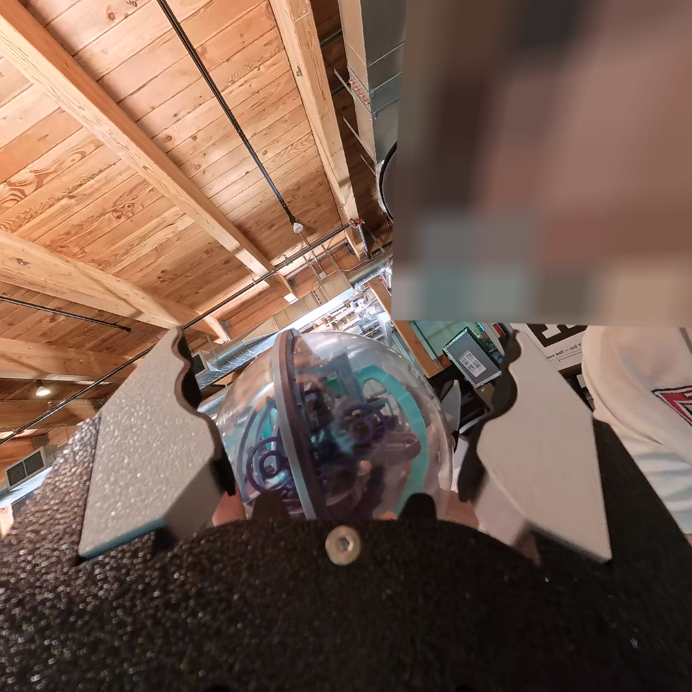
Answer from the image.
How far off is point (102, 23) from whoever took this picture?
It's 5.0 feet away.
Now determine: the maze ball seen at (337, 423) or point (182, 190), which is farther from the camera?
That would be point (182, 190).
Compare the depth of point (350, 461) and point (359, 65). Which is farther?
Point (359, 65) sits farther back.
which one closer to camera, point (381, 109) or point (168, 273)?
The nearer one is point (381, 109).
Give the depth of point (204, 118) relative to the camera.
Estimated at 6.9 feet.
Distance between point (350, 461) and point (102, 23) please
Around 8.4 feet, point to point.
